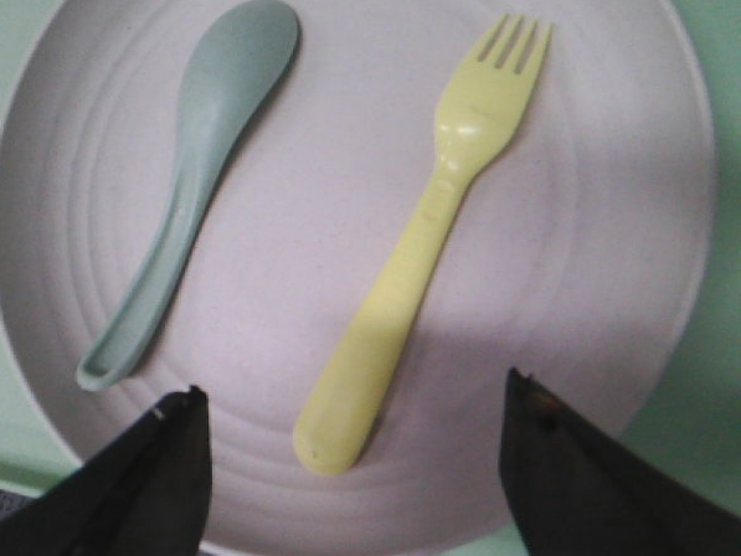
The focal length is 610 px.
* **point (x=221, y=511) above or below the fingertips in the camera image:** Below.
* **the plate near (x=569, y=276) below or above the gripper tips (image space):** Above.
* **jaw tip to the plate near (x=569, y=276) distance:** 10 cm.
